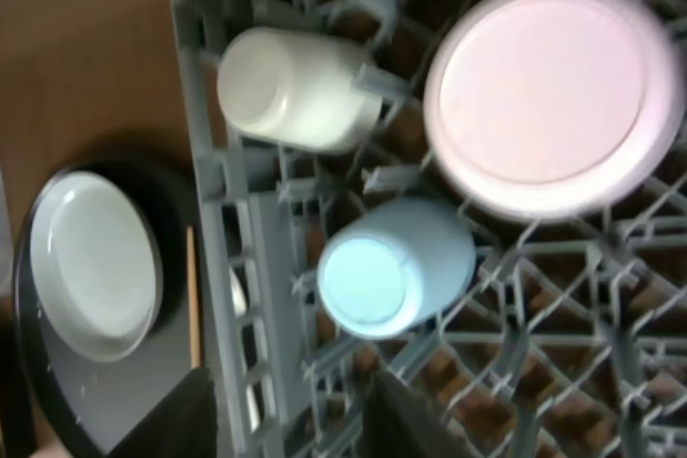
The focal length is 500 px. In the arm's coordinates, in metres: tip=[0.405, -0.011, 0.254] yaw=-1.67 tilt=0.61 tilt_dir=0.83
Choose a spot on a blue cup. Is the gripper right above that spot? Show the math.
Blue cup: at (397, 260)
Going straight down, the gripper lands at: (486, 244)
Offset right in the picture ~ -0.026 m
Offset up in the picture ~ 0.002 m
Picture right, in the arm's axes = (cos(yaw), sin(yaw)) = (cos(-1.67), sin(-1.67)) = (-0.099, -0.995)
Picture up, in the arm's axes = (-sin(yaw), cos(yaw)) = (0.995, -0.099)
Move = offset right * picture right + offset up * picture up = -0.026 * (-0.099, -0.995) + 0.002 * (0.995, -0.099) = (0.005, 0.026) m
Target = tip + move = (0.405, -0.011) + (0.005, 0.026) = (0.410, 0.015) m
Length of the move = sqrt(0.005**2 + 0.026**2) = 0.026 m
Lined up (within 0.02 m)? 0.026 >= 0.02, so no
